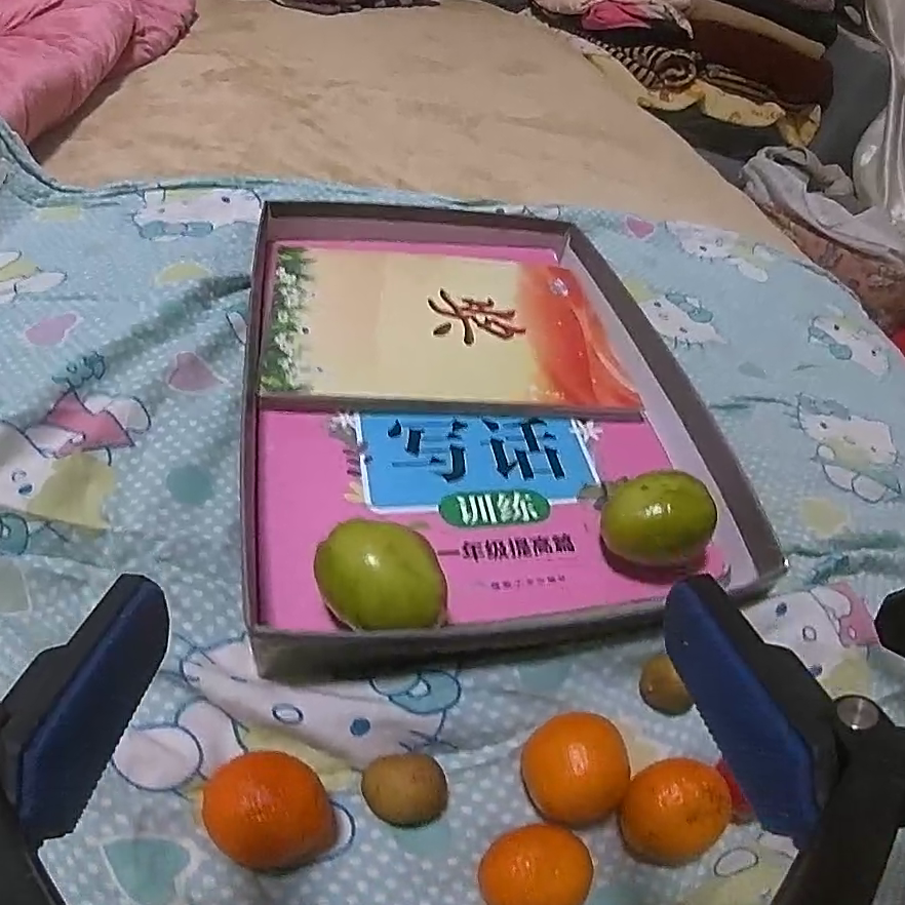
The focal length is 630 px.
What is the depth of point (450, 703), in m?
0.205
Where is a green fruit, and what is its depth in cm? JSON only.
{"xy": [378, 575], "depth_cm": 20.6}
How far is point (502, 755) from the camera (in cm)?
20.0
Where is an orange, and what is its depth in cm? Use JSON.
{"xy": [532, 871], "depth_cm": 15.4}
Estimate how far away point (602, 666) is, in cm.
22.3
